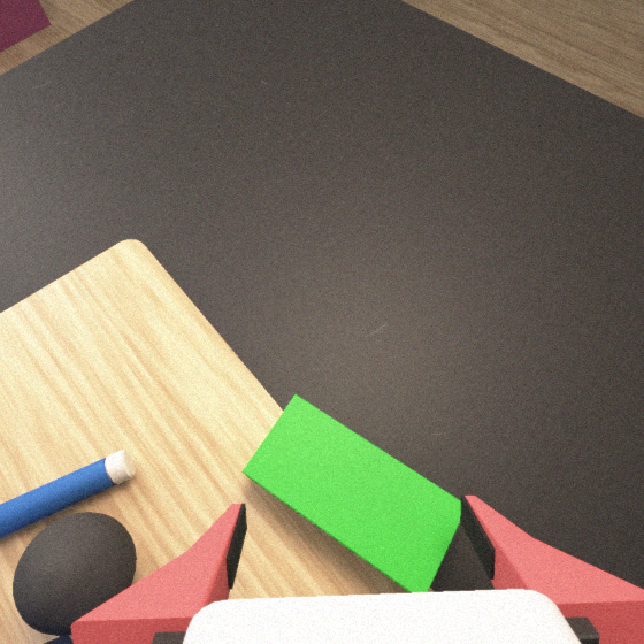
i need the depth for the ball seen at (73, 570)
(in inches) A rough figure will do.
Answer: Approx. 6 inches
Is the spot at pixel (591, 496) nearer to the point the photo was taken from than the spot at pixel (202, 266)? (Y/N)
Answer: Y
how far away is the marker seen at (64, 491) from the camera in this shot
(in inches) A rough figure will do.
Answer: Approx. 8 inches
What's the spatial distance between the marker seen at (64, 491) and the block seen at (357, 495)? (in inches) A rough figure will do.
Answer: Approx. 5 inches
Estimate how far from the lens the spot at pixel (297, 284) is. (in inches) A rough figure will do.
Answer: Approx. 10 inches
